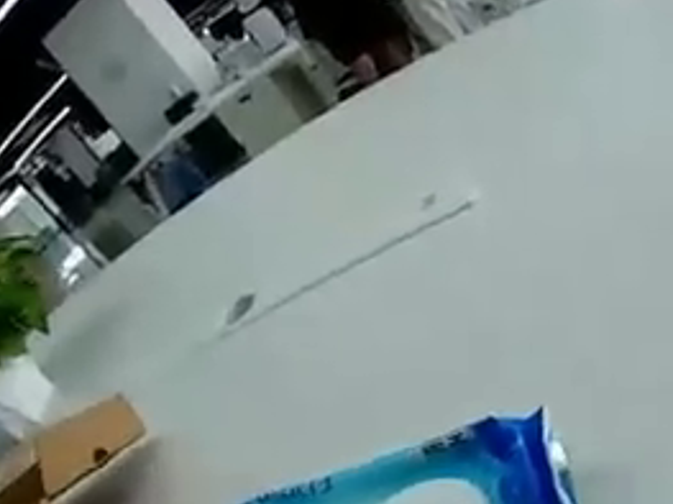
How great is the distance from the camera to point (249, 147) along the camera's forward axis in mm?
3319

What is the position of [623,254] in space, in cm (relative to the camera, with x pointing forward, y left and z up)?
(28.2, -16.4, 0.4)

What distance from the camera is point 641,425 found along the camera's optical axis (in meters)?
0.195

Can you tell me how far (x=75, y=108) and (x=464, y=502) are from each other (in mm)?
6304

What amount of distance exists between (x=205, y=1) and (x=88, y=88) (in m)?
1.753

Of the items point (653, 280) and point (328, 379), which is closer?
point (653, 280)

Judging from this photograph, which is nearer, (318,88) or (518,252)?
(518,252)

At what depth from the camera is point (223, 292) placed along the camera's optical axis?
0.599 m

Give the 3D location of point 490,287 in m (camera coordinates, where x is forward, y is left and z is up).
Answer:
(0.332, -0.096, -0.021)

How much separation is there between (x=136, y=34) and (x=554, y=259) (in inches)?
217.44

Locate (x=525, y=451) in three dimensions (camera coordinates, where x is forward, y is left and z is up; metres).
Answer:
(0.174, -0.068, -0.069)

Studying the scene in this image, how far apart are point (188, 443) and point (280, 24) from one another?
17.559 ft

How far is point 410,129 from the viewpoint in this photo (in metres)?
0.662

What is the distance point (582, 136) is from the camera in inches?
16.21

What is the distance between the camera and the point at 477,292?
334mm

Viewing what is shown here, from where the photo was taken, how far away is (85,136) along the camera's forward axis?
5.574 metres

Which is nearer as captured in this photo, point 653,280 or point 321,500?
point 321,500

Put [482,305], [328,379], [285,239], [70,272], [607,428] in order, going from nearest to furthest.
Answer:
[607,428] → [482,305] → [328,379] → [285,239] → [70,272]

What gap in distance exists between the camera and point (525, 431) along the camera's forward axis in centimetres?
18.3

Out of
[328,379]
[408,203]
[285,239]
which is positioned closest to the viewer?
[328,379]

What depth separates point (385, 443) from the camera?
278mm

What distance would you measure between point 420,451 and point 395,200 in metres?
0.333

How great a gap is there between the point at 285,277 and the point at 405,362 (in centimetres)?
22.6
